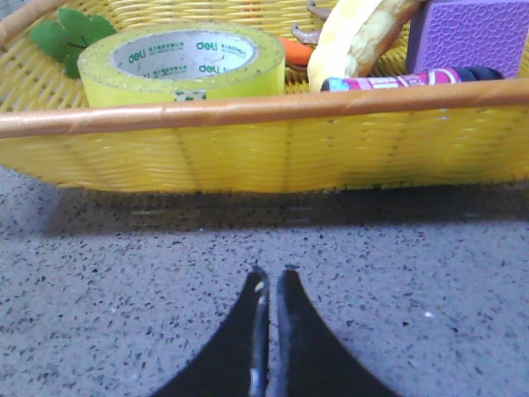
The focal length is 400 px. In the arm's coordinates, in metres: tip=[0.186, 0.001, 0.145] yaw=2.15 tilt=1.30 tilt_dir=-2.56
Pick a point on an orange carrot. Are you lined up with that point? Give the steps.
Orange carrot: at (298, 53)
Spot straight below the gripper: (275, 370)
Gap right in the image ≈ 0.028 m
Gap up in the image ≈ 0.234 m
Image right, in the arm's axes = (cos(yaw), sin(yaw)) = (cos(2.15), sin(2.15)) = (-0.547, 0.837)
Image up, in the arm's axes = (-sin(yaw), cos(yaw)) = (-0.837, -0.547)
Move = gap right · image right + gap up · image up = 0.028 · (-0.547, 0.837) + 0.234 · (-0.837, -0.547) = (-0.211, -0.105) m
New position = tip + move = (0.186, 0.001) + (-0.211, -0.105) = (-0.025, -0.104) m
Distance to move = √((-0.211)² + (-0.105)²) = 0.236 m
Lined up (within 0.02 m)? 0.236 ≥ 0.02, so no
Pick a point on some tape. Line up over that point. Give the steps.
Tape: at (178, 61)
Spot straight below the gripper: (275, 370)
Gap right in the image ≈ -0.054 m
Gap up in the image ≈ 0.190 m
Image right, in the arm's axes = (cos(yaw), sin(yaw)) = (cos(2.15), sin(2.15)) = (-0.547, 0.837)
Image up, in the arm's axes = (-sin(yaw), cos(yaw)) = (-0.837, -0.547)
Move = gap right · image right + gap up · image up = -0.054 · (-0.547, 0.837) + 0.190 · (-0.837, -0.547) = (-0.129, -0.149) m
New position = tip + move = (0.186, 0.001) + (-0.129, -0.149) = (0.057, -0.148) m
Distance to move = √((-0.129)² + (-0.149)²) = 0.197 m
Already lined up (within 0.02 m)? 0.197 ≥ 0.02, so no
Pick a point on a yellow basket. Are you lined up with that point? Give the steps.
Yellow basket: at (445, 134)
Spot straight below the gripper: (275, 370)
Gap right in the image ≈ 0.070 m
Gap up in the image ≈ 0.064 m
Image right, in the arm's axes = (cos(yaw), sin(yaw)) = (cos(2.15), sin(2.15)) = (-0.547, 0.837)
Image up, in the arm's axes = (-sin(yaw), cos(yaw)) = (-0.837, -0.547)
Move = gap right · image right + gap up · image up = 0.070 · (-0.547, 0.837) + 0.064 · (-0.837, -0.547) = (-0.092, 0.024) m
New position = tip + move = (0.186, 0.001) + (-0.092, 0.024) = (0.094, 0.025) m
Distance to move = √((-0.092)² + 0.024²) = 0.095 m
Lined up (within 0.02 m)? 0.095 ≥ 0.02, so no
